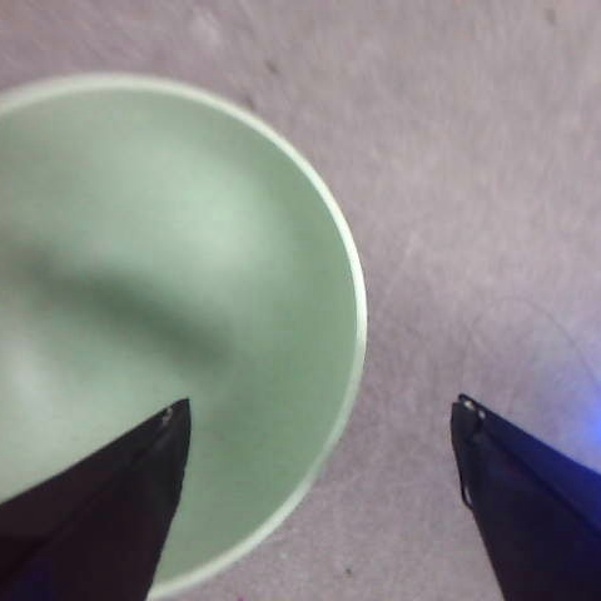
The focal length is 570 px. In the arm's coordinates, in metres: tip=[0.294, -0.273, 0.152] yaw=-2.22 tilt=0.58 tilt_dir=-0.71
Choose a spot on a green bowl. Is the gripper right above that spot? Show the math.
Green bowl: at (203, 219)
Spot straight below the gripper: (311, 424)
Offset right in the picture ≈ -0.045 m
Offset up in the picture ≈ 0.083 m
Picture right, in the arm's axes = (cos(yaw), sin(yaw)) = (cos(-2.22), sin(-2.22)) = (-0.605, -0.797)
Picture up, in the arm's axes = (-sin(yaw), cos(yaw)) = (0.797, -0.605)
Move = offset right × picture right + offset up × picture up = -0.045 × (-0.605, -0.797) + 0.083 × (0.797, -0.605) = (0.093, -0.014) m
New position = tip + move = (0.294, -0.273) + (0.093, -0.014) = (0.387, -0.287) m
Length of the move = √(0.093² + (-0.014)²) = 0.094 m
Lined up (within 0.02 m)? 0.094 ≥ 0.02, so no
